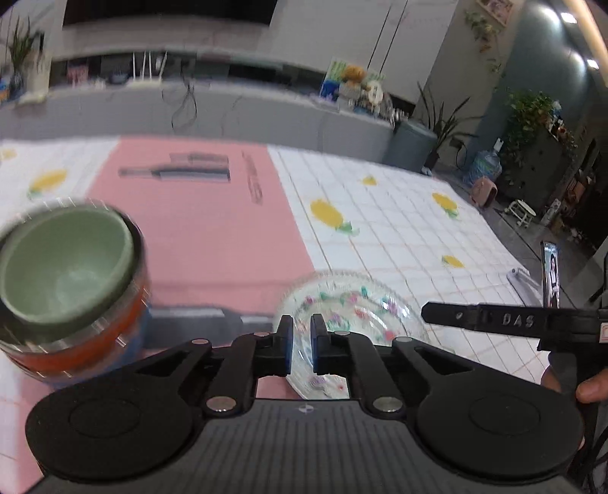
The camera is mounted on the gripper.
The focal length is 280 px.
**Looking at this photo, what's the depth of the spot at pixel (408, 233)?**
roughly 17.6 in

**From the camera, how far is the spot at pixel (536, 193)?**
roughly 91.9 in

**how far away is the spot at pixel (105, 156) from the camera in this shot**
roughly 14.9 in

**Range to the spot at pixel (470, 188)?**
roughly 88.6 in

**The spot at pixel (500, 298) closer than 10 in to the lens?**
no

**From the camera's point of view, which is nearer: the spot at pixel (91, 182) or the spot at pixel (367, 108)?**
the spot at pixel (91, 182)

